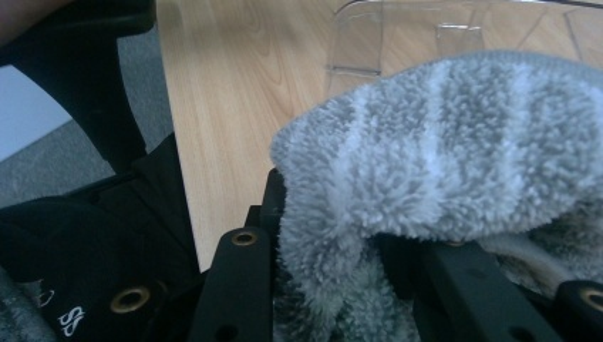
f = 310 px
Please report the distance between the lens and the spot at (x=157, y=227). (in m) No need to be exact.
0.31 metres

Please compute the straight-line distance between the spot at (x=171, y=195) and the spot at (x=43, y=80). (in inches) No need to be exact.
8 inches

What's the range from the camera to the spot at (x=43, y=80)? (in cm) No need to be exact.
33 centimetres

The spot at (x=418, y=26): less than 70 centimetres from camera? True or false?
True

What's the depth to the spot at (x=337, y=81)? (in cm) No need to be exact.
28 centimetres

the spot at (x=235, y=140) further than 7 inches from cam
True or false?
True

